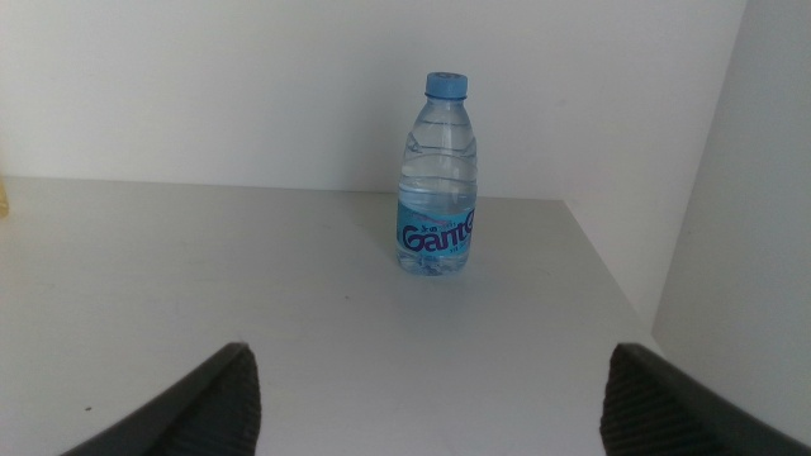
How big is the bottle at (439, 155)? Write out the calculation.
Real span ≈ 17.0 cm
Endpoints: (432, 275), (445, 73)
Span in the image = √((445 - 432)² + (275 - 73)²) = 202 px
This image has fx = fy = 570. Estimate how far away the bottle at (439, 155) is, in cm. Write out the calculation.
Distance from the camera = focal length · real span / span in the image = 570 · 17.0 / 202 = 48.0 cm
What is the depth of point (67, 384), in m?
0.36
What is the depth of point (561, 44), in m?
0.60
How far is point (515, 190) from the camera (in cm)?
67.8
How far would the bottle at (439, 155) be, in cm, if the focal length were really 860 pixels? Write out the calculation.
Distance from the camera = focal length · real span / span in the image = 860 · 17.0 / 202 = 72.4 cm
